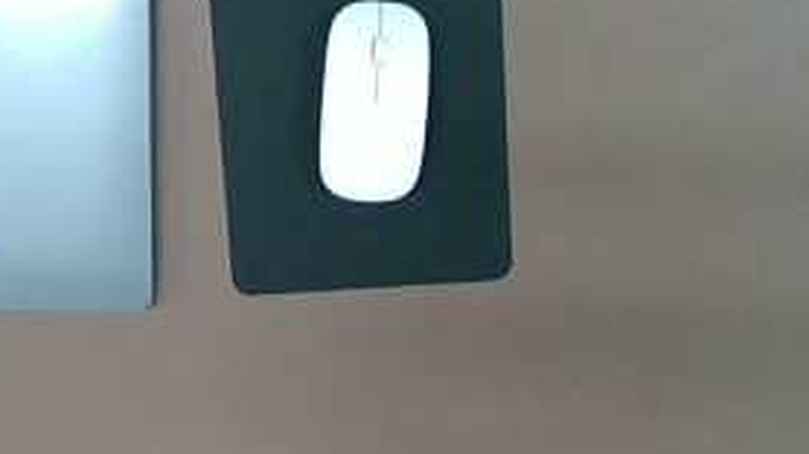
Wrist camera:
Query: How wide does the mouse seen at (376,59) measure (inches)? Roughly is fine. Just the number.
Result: 2
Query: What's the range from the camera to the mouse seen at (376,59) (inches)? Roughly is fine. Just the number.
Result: 24
